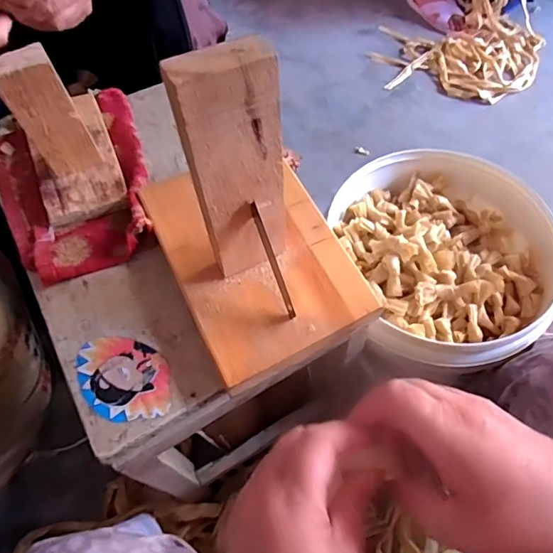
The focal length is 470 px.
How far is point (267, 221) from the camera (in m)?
0.263
